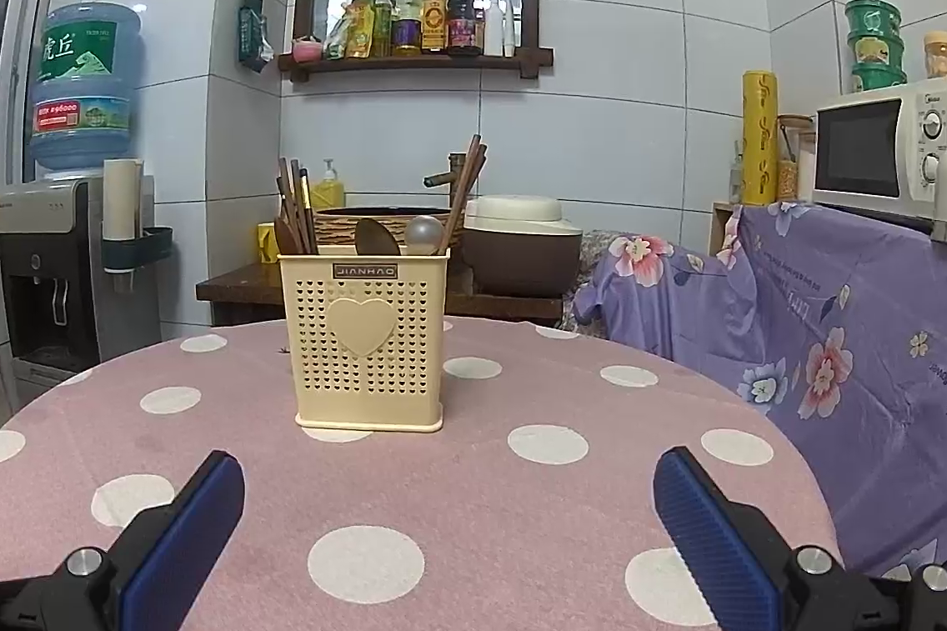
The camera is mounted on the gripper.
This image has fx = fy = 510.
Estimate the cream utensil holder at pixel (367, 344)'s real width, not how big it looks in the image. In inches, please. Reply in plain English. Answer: Side to side, the width of the cream utensil holder at pixel (367, 344) is about 5.1 in.
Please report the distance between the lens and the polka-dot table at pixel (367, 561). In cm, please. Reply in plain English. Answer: Looking through the camera, the polka-dot table at pixel (367, 561) is about 27.4 cm away.
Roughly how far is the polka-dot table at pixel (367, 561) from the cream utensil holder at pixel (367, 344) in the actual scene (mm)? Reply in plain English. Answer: The distance from the polka-dot table at pixel (367, 561) to the cream utensil holder at pixel (367, 344) is 190 mm.
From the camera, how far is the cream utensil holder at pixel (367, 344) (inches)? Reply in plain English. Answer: The cream utensil holder at pixel (367, 344) has a depth from the camera of 16.6 in.
